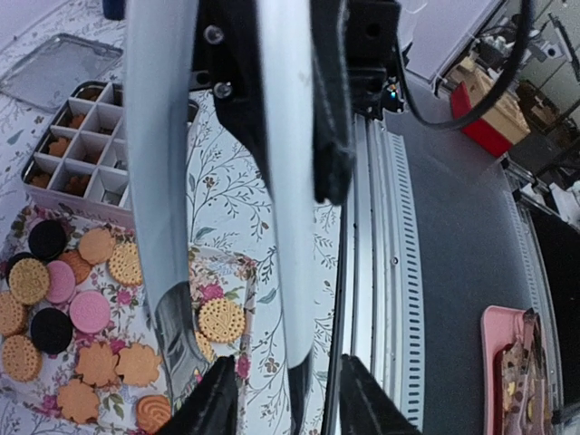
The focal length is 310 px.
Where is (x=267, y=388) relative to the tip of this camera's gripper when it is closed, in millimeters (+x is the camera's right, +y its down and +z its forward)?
(-20, 129, 191)

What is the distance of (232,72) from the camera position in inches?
3.89

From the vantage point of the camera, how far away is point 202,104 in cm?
45.1

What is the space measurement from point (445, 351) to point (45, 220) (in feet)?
1.76

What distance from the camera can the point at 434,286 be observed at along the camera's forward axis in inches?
16.46

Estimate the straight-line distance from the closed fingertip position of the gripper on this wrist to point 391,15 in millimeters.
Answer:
141

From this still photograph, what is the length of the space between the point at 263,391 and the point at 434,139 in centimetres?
60.4

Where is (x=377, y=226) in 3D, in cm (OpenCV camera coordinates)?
(13.2, 1.8, 43.9)

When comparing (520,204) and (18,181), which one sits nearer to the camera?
(18,181)

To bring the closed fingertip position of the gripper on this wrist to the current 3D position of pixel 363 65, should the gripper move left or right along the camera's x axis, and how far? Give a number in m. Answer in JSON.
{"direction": "right", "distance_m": 0.032}

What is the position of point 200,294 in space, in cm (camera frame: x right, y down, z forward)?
(-9.1, 8.6, 31.0)

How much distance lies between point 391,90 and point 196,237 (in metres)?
0.56

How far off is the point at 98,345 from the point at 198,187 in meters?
0.22

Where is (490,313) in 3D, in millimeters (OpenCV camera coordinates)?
(342, 167, 424)

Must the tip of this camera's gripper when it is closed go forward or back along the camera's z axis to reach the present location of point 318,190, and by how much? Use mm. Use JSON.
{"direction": "back", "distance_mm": 39}

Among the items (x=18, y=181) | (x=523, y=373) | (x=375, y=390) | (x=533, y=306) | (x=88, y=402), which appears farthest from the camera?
(x=533, y=306)

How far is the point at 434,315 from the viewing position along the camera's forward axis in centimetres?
39.3

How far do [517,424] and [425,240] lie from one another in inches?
13.26

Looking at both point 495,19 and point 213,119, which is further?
point 495,19

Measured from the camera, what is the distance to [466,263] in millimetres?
467

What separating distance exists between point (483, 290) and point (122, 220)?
549 millimetres

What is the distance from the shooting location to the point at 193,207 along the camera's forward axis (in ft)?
1.18

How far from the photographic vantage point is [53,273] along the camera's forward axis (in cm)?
24.9

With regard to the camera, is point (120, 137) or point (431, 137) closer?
point (120, 137)

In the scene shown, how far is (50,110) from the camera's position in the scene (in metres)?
0.35

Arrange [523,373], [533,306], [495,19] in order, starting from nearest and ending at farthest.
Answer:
[523,373]
[533,306]
[495,19]

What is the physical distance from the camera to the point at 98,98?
324mm
